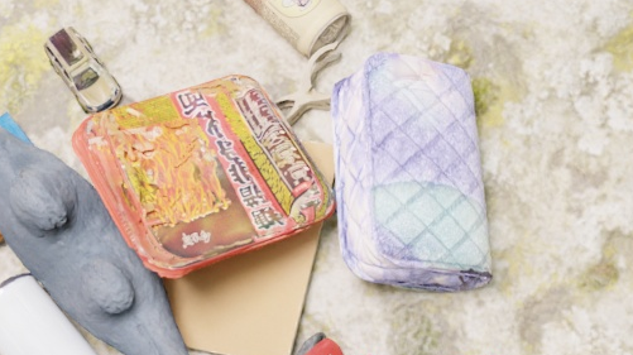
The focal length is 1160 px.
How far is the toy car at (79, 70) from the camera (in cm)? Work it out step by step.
Endpoints: (55, 31), (110, 108)
Physical size: about 8.8 cm
Size in pixels = sqrt((110 - 55)^2 + (108 - 31)^2) = 95 px
Distance from the camera = focal length * physical size / size in pixels = 1160 * 8.8 / 95 = 107.5 cm
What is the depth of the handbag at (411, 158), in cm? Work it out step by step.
Endpoints: (404, 54), (417, 290)
Physical size: about 20.1 cm
Size in pixels = sqrt((417 - 404)^2 + (290 - 54)^2) = 236 px
Distance from the camera = focal length * physical size / size in pixels = 1160 * 20.1 / 236 = 98.8 cm
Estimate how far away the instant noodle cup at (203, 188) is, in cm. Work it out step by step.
Endpoints: (113, 221), (325, 144)
Physical size: about 19.1 cm
Size in pixels = sqrt((325 - 113)^2 + (221 - 144)^2) = 226 px
Distance from the camera = focal length * physical size / size in pixels = 1160 * 19.1 / 226 = 98.0 cm
